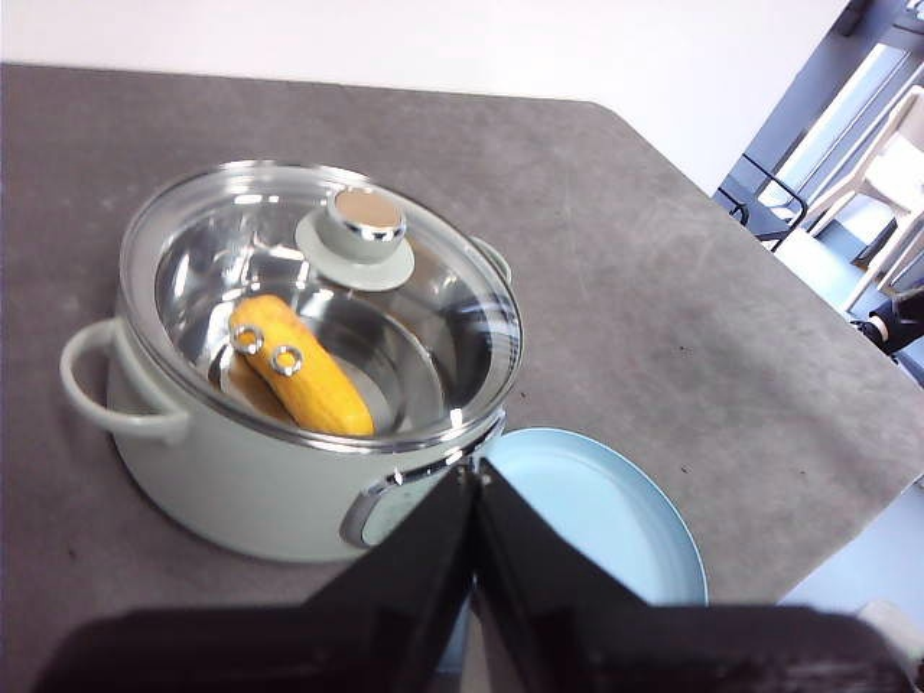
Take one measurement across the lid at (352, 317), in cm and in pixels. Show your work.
True size: about 23.8 cm
Edge pixels: (125, 235), (513, 376)
Apparent size = sqrt((513 - 125)^2 + (376 - 235)^2) = 413 px
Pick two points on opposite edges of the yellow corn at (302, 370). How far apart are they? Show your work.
True size: about 3.9 cm
Edge pixels: (276, 392), (325, 352)
Apparent size = sqrt((325 - 276)^2 + (392 - 352)^2) = 63 px
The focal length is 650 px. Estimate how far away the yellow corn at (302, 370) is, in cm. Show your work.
Distance from the camera = focal length * true size / apparent size = 650 * 3.9 / 63 = 40.2 cm
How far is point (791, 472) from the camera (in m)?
0.661
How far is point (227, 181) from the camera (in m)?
0.435
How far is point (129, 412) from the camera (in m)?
0.356
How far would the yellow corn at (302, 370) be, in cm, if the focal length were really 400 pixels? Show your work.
Distance from the camera = focal length * true size / apparent size = 400 * 3.9 / 63 = 24.8 cm
